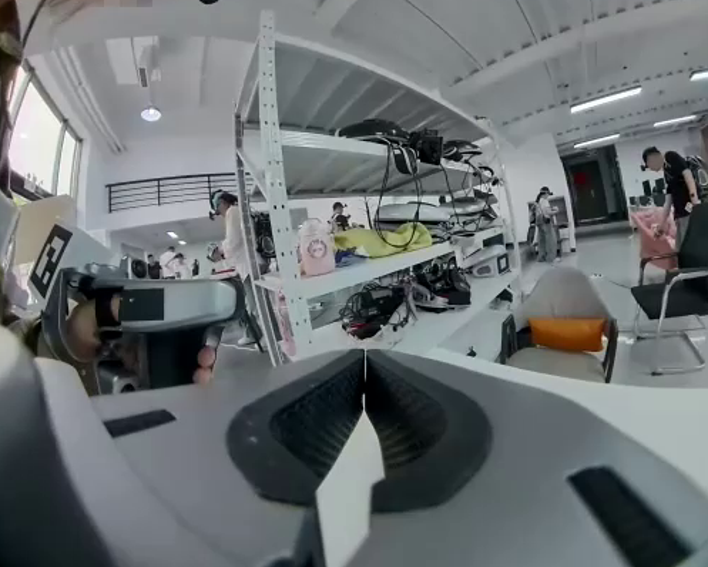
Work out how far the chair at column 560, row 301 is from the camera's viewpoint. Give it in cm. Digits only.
81.4
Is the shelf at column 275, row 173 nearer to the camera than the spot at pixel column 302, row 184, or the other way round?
shelf at column 275, row 173
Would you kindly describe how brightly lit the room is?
Brightly lit
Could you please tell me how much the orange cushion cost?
Can't tell from the photo
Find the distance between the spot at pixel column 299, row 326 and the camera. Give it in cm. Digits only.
56.0
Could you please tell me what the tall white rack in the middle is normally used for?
Storing items
